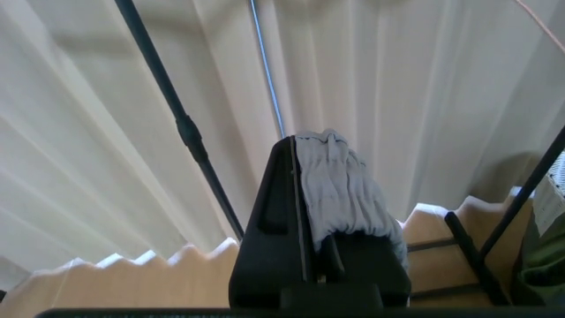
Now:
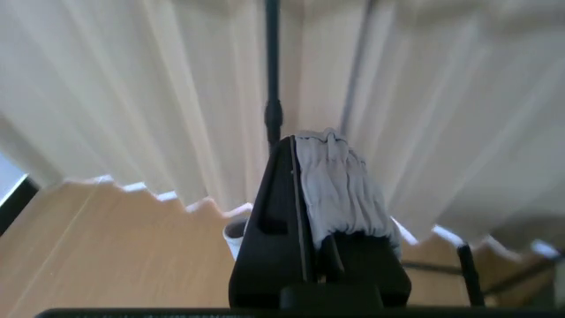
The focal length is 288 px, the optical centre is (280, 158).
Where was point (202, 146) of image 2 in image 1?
[158, 193]
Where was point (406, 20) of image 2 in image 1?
[299, 13]
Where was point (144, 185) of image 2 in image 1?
[119, 256]
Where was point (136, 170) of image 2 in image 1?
[103, 240]
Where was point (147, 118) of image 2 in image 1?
[93, 182]
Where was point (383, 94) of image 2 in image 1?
[309, 88]
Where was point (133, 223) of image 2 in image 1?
[115, 296]
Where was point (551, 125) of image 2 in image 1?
[472, 72]
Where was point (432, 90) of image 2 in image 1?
[350, 71]
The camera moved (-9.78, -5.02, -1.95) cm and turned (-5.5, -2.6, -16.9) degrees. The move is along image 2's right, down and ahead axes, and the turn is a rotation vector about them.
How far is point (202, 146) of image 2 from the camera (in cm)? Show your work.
In image 1: (158, 193)
Lens distortion: small
Corrected for the turn = (158, 193) rotated by (5.5, 2.6, 16.9) degrees = (172, 131)
Parallax in x = 172 - 202 = -30 px
Pixels from centre = 172 - 280 = -108 px
Depth = (focal length * move right - pixels from centre * move ahead) / parallax = (288 * (-9.78) - (-108) * (-1.95)) / (-30) = (-2816.64 - 210.6) / (-30) = -3027.24 / (-30) = 100.9 cm
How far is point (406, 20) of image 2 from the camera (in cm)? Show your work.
In image 1: (299, 13)
Lens distortion: small
Corrected for the turn = (299, 13) rotated by (5.5, 2.6, 16.9) degrees = (362, -10)
Parallax in x = 362 - 406 = -44 px
Pixels from centre = 362 - 280 = 82 px
Depth = (focal length * move right - pixels from centre * move ahead) / parallax = (288 * (-9.78) - 82 * (-1.95)) / (-44) = (-2816.64 - (-159.9)) / (-44) = -2656.74 / (-44) = 60.4 cm
